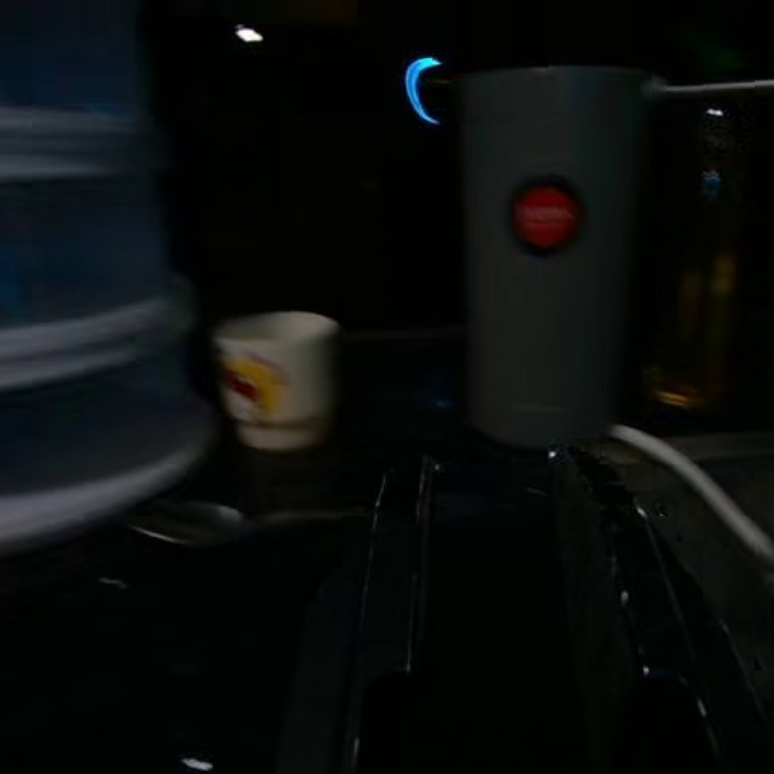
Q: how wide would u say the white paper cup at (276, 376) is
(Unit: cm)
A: Approx. 8.1 cm
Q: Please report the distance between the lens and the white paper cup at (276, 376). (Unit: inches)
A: Approx. 17.6 in
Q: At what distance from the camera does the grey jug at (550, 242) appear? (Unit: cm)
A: Approx. 41.6 cm
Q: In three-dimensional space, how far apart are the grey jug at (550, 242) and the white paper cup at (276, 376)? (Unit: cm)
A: Approx. 20.1 cm
